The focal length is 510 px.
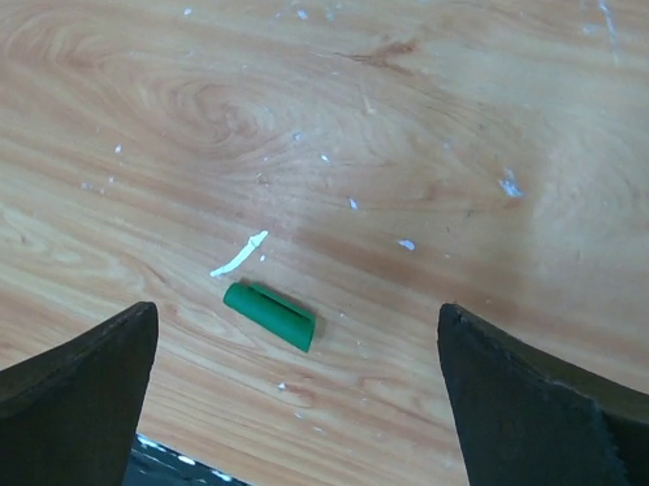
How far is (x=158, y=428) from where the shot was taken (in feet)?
0.815

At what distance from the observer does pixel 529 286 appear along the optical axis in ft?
0.628

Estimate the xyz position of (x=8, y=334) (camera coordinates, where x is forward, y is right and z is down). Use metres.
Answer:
(0.262, -0.170, 0.049)

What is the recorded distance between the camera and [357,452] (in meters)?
0.223

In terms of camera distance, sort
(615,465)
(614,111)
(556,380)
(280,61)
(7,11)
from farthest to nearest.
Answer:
(7,11)
(280,61)
(614,111)
(556,380)
(615,465)

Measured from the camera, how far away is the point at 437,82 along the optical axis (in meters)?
0.185

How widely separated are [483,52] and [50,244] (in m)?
0.212

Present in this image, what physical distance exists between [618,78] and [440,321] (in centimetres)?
10.2

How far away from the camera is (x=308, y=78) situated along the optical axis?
0.643 ft

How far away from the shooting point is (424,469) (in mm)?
217

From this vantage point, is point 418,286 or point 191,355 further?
point 191,355

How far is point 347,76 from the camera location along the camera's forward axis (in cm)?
19.2

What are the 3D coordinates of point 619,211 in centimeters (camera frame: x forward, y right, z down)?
(17.9, 10.2, -1.1)

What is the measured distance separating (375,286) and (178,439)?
129 mm

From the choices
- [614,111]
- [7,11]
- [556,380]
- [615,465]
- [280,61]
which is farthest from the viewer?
[7,11]

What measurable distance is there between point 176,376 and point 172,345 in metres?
0.016

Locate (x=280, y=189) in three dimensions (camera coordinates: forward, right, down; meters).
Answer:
(0.208, -0.018, -0.022)

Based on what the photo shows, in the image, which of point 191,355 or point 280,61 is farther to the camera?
point 191,355

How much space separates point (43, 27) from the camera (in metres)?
0.220

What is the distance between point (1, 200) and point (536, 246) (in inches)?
9.72

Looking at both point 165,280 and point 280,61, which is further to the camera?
point 165,280

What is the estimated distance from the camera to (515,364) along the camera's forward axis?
0.099 m

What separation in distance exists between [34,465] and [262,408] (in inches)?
6.17
